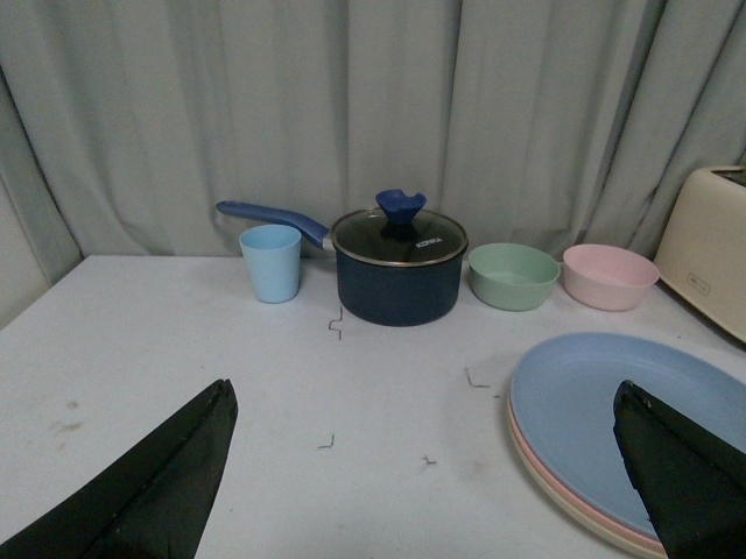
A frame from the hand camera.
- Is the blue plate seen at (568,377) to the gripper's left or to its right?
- Should be right.
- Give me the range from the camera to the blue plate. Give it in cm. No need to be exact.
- About 46 centimetres.
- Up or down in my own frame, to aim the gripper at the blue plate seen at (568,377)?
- It's down.
